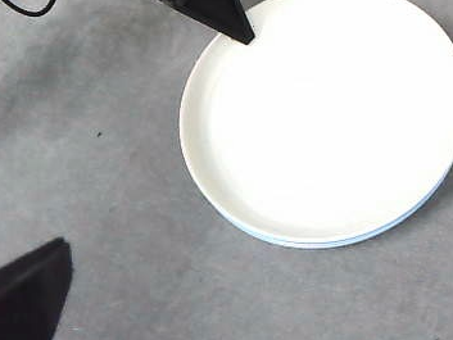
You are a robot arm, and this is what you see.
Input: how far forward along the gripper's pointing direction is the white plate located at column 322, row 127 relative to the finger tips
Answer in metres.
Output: That'd be 0.295 m.
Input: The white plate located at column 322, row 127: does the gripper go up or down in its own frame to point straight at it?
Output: It's down.
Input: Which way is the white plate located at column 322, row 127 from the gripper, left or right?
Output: Should be right.
